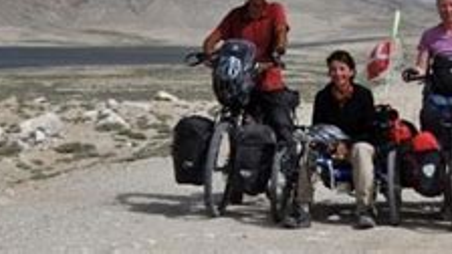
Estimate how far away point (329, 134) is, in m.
11.406
